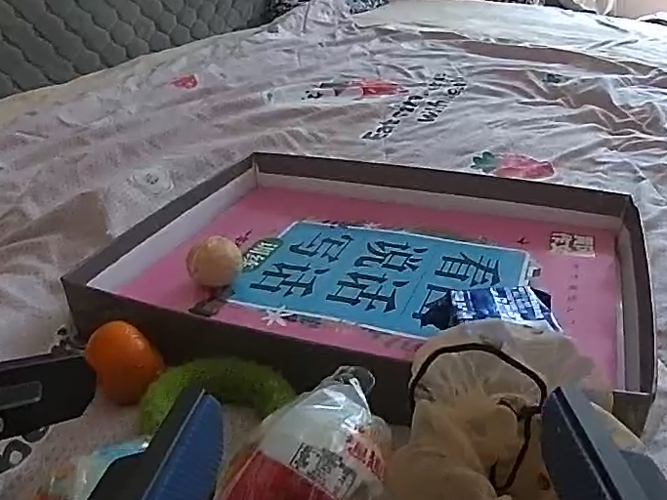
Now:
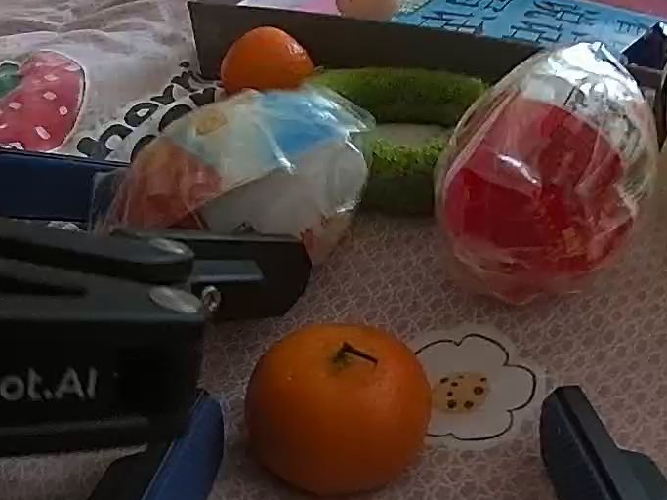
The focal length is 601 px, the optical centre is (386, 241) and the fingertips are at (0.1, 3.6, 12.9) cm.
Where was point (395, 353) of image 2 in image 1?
out of view
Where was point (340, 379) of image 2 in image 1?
out of view
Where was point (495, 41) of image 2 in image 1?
[301, 329]
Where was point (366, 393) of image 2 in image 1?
out of view
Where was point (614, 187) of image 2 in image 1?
out of view
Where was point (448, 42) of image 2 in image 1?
[261, 338]
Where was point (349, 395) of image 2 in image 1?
out of view
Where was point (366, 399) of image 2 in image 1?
out of view
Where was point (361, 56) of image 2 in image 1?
[197, 344]
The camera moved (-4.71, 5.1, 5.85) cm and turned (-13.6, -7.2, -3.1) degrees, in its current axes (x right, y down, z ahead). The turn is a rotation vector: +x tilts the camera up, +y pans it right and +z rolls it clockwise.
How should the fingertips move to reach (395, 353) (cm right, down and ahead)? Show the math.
Same point in image 1: out of view, so can't triangulate
Estimated depth ≈ 11.9 cm
Right of the camera = (x - centre x) * depth / focal length = (395 - 386) * 11.9 / 601 = 0.2 cm
Down from the camera = (y - centre y) * depth / focal length = (353 - 241) * 11.9 / 601 = 2.2 cm
From the fingertips = (right, down, depth) - fingertips = (0.2, 2.2, 11.9) - (0.1, 3.6, 12.9) = (0.1, -1.4, -1.0) cm
Between the fingers? maybe
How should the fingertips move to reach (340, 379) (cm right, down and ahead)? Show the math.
Same point in image 1: out of view, so can't triangulate
Estimated depth ≈ 11.2 cm
Right of the camera = (x - centre x) * depth / focal length = (340 - 386) * 11.2 / 601 = -0.9 cm
Down from the camera = (y - centre y) * depth / focal length = (379 - 241) * 11.2 / 601 = 2.6 cm
From the fingertips = (right, down, depth) - fingertips = (-0.9, 2.6, 11.2) - (0.1, 3.6, 12.9) = (-1.0, -1.0, -1.7) cm
Between the fingers? maybe
